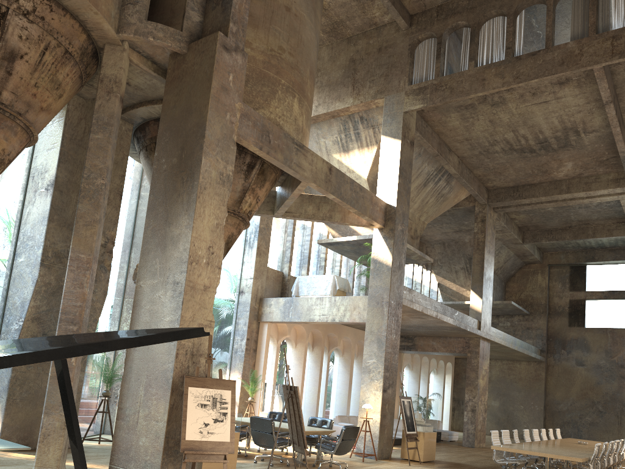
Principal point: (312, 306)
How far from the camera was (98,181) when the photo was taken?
7.79 m

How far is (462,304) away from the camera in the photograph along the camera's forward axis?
25.9 meters

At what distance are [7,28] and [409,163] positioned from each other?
31.8 ft

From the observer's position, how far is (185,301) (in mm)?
7191

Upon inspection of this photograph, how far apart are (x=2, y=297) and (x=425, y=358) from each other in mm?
26214

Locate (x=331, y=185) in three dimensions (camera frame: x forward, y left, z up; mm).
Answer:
(11628, -404, 2638)

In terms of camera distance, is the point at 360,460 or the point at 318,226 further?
the point at 318,226

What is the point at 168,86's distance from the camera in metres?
8.23

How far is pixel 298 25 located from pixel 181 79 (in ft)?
13.0

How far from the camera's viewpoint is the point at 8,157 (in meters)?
7.82

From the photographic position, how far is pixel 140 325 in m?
7.60

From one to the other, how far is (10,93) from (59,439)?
4.76 metres

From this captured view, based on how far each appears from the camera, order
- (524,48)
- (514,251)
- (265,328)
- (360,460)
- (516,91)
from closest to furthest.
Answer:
(360,460) < (516,91) < (265,328) < (524,48) < (514,251)

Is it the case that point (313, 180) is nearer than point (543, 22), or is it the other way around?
point (313, 180)

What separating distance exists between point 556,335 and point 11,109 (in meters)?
25.4

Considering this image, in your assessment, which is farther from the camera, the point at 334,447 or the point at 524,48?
the point at 524,48

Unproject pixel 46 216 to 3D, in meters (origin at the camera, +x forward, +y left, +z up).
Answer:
(9.31, 4.61, 1.57)

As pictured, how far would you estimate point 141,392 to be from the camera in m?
7.32

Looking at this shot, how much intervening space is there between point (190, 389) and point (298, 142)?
5.93 m

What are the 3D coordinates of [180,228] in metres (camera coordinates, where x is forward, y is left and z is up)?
(7.46, 1.84, 1.10)

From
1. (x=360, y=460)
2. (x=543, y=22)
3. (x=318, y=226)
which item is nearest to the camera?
(x=360, y=460)

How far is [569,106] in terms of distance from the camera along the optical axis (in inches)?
548

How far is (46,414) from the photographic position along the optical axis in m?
7.28
